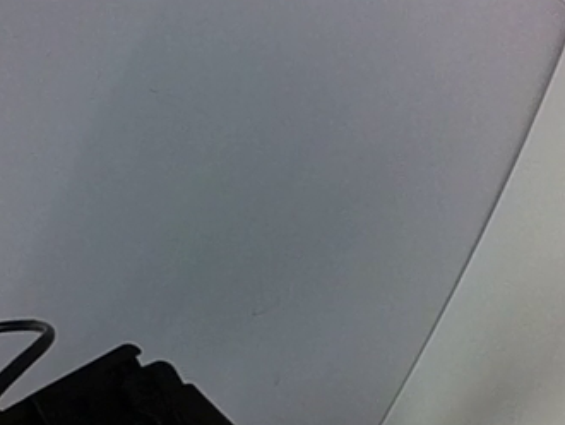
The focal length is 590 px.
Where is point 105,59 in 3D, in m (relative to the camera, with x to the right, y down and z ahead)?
(-0.180, -0.156, 0.567)

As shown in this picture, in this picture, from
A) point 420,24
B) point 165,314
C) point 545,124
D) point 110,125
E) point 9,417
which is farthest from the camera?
point 545,124

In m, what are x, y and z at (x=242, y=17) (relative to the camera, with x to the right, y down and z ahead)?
(-0.043, -0.207, 0.604)

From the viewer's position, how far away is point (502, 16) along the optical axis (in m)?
0.707

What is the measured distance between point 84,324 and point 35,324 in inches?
2.42

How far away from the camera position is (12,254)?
22.16 inches

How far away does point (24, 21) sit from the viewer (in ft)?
1.756

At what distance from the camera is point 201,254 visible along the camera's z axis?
0.625 meters

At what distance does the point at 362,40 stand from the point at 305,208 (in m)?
0.202

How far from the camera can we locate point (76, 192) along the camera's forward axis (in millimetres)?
576

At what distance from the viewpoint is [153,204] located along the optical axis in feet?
1.977

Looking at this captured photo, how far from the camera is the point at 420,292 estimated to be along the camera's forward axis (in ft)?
2.355

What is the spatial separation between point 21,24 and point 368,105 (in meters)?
0.389

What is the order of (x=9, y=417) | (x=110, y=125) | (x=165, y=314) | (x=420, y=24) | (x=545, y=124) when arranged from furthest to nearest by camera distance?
1. (x=545, y=124)
2. (x=420, y=24)
3. (x=165, y=314)
4. (x=110, y=125)
5. (x=9, y=417)

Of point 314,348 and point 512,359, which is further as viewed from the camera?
point 314,348

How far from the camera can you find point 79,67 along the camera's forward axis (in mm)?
560

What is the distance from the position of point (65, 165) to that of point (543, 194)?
54.4 cm

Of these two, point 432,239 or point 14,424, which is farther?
point 432,239

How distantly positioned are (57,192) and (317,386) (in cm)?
37.6

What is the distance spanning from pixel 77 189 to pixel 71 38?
154mm

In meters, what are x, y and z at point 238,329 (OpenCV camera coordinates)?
(-0.049, 0.131, 0.650)

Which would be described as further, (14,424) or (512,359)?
(512,359)

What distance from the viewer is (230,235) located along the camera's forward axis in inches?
24.91
